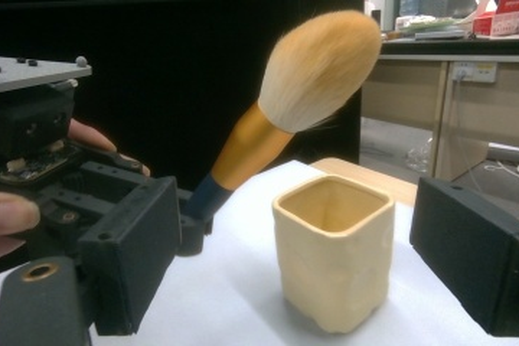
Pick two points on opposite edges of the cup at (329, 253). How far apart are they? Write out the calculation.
Physical size ≈ 9.5 cm
Opposite edges: (277, 253), (391, 253)
Size in the image = 391 - 277 = 114 px
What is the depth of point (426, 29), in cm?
161.0
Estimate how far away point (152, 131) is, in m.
0.695
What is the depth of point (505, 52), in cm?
85.9
